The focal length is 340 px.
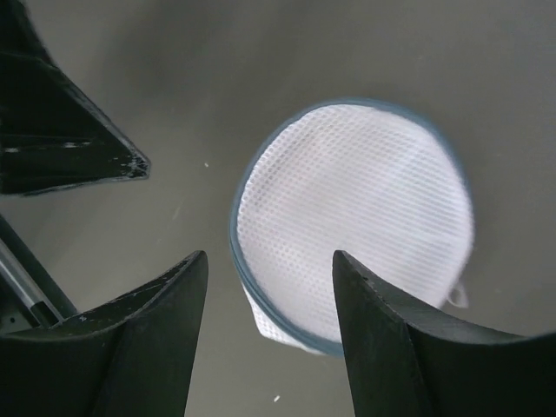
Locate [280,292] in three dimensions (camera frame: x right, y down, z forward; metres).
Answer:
(0.001, 0.053, 0.223)

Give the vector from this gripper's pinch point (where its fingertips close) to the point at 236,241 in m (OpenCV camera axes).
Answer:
(-0.023, -0.001, 0.070)

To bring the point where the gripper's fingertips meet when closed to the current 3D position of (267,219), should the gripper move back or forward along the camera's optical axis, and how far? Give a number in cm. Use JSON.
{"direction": "forward", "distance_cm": 7.4}

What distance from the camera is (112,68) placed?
360 mm

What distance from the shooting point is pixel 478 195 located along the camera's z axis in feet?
0.996

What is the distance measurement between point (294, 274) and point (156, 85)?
254 mm

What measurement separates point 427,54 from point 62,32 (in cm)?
38.1

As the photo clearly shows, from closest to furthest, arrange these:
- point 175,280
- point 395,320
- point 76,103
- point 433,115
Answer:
point 395,320 < point 175,280 < point 76,103 < point 433,115

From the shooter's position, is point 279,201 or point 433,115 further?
point 433,115

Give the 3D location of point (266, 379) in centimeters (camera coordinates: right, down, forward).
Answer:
(-1.2, 17.3, 35.0)

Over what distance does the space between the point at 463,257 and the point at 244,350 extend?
0.760 feet

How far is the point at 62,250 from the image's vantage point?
0.383 m

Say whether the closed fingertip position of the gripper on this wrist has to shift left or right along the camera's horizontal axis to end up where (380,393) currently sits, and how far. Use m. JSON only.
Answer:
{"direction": "right", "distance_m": 0.029}

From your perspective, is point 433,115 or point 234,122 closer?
point 433,115

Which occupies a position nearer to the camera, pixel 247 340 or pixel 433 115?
pixel 433 115

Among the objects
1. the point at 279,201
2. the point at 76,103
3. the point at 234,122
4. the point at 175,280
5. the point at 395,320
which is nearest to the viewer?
the point at 395,320

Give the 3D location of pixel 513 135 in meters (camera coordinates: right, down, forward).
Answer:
(0.207, -0.066, 0.296)

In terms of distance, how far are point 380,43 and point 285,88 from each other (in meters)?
0.096

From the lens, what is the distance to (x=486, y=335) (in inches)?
2.55

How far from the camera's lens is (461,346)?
0.049 meters

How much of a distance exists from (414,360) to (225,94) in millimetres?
321

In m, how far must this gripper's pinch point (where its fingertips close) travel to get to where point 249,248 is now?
0.073

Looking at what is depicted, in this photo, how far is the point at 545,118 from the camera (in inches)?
11.44

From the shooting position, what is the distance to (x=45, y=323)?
0.389 metres

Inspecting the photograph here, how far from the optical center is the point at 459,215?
227 mm

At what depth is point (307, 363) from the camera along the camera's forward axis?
0.341 meters

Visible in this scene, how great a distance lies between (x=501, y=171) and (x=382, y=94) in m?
0.126
